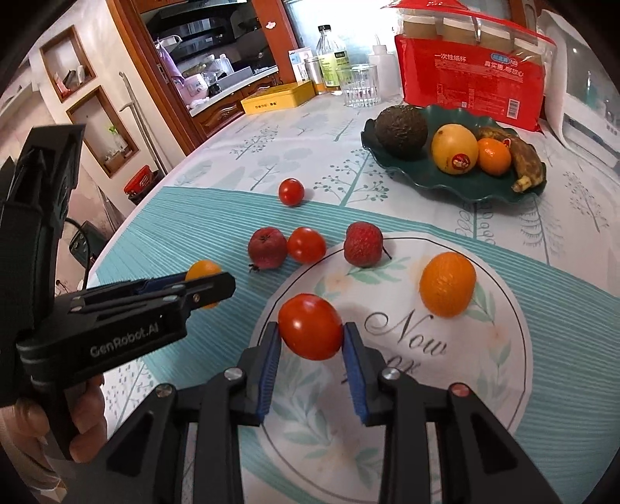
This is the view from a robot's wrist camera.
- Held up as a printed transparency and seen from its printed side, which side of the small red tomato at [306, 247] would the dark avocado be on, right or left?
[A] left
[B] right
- B
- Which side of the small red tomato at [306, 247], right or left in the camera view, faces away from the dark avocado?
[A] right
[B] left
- B
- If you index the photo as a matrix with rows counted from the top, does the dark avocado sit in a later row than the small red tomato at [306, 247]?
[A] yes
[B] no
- B
